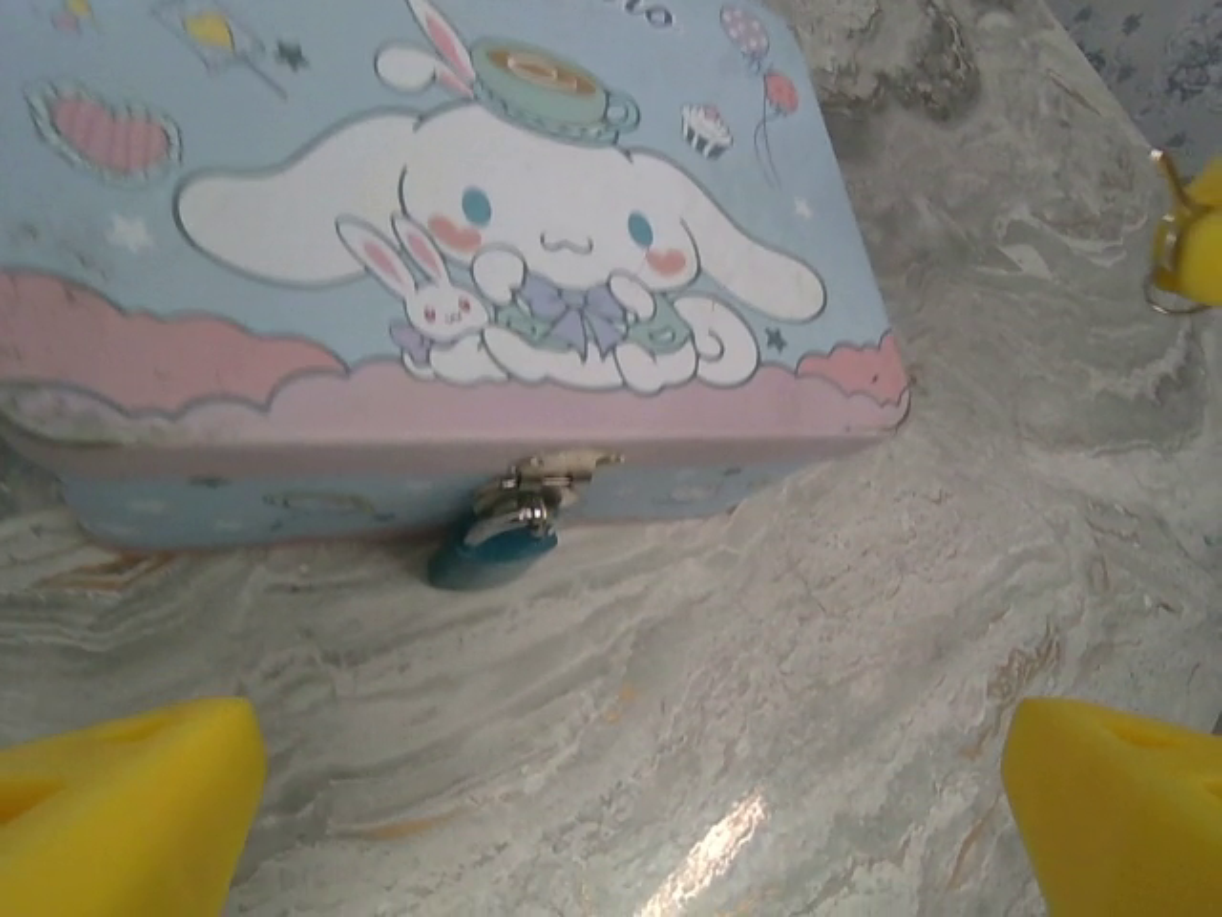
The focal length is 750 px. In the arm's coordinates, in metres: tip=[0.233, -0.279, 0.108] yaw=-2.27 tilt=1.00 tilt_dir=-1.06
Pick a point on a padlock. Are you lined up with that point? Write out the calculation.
Padlock: at (493, 551)
Spot straight below the gripper: (421, 773)
Offset right in the image ~ 0.003 m
Offset up in the image ~ 0.043 m
Image right, in the arm's axes = (cos(yaw), sin(yaw)) = (cos(-2.27), sin(-2.27)) = (-0.644, -0.765)
Image up, in the arm's axes = (-sin(yaw), cos(yaw)) = (0.765, -0.644)
Move = offset right * image right + offset up * image up = 0.003 * (-0.644, -0.765) + 0.043 * (0.765, -0.644) = (0.031, -0.030) m
Target = tip + move = (0.233, -0.279) + (0.031, -0.030) = (0.264, -0.309) m
Length of the move = sqrt(0.031**2 + (-0.030)**2) = 0.043 m
Lined up (within 0.02 m)? 0.043 >= 0.02, so no
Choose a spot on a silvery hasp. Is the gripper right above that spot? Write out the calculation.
Silvery hasp: at (537, 474)
Spot straight below the gripper: (421, 773)
Offset right in the image ~ 0.001 m
Offset up in the image ~ 0.050 m
Image right, in the arm's axes = (cos(yaw), sin(yaw)) = (cos(-2.27), sin(-2.27)) = (-0.644, -0.765)
Image up, in the arm's axes = (-sin(yaw), cos(yaw)) = (0.765, -0.644)
Move = offset right * image right + offset up * image up = 0.001 * (-0.644, -0.765) + 0.050 * (0.765, -0.644) = (0.038, -0.033) m
Target = tip + move = (0.233, -0.279) + (0.038, -0.033) = (0.271, -0.312) m
Length of the move = sqrt(0.038**2 + (-0.033)**2) = 0.050 m
Lined up (within 0.02 m)? 0.050 >= 0.02, so no
